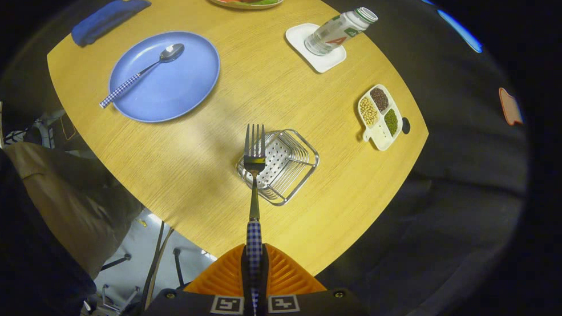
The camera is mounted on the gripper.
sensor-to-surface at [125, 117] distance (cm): 24.1
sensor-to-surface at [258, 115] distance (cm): 32.8
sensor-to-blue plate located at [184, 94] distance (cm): 27.3
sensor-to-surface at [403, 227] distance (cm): 58.4
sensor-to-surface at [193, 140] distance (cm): 28.9
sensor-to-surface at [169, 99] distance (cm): 26.5
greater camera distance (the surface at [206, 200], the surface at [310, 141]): surface at [310, 141]
